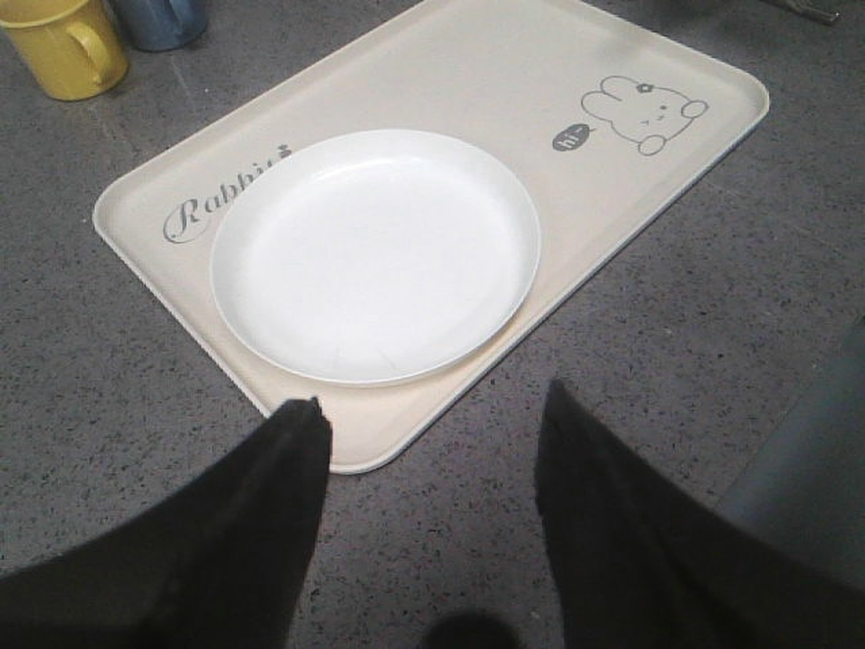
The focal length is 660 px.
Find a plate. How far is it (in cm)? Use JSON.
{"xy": [380, 253], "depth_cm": 38.5}
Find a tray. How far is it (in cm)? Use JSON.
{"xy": [608, 115], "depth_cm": 44.9}
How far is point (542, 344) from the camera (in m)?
0.347
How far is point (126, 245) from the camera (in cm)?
40.4
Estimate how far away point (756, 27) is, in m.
0.498
